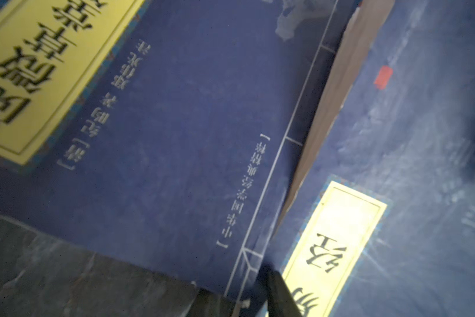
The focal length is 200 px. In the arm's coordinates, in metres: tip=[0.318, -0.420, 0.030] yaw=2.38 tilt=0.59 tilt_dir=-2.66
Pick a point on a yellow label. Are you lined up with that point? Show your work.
Yellow label: pixel (346, 216)
Spot straight below the gripper: (238, 286)
Offset right in the image ≈ 0.047 m
Offset up in the image ≈ 0.032 m
Image right, in the arm's axes = (cos(yaw), sin(yaw)) = (cos(2.38), sin(2.38)) = (-0.724, 0.690)
Image up, in the arm's axes = (-sin(yaw), cos(yaw)) = (-0.690, -0.724)
Move = offset right × image right + offset up × image up = 0.047 × (-0.724, 0.690) + 0.032 × (-0.690, -0.724) = (-0.056, 0.009) m
New position = tip + move = (0.318, -0.420) + (-0.056, 0.009) = (0.262, -0.411) m
Length of the move = √((-0.056)² + 0.009²) = 0.057 m
Lined up (within 0.02 m)? 0.057 ≥ 0.02, so no
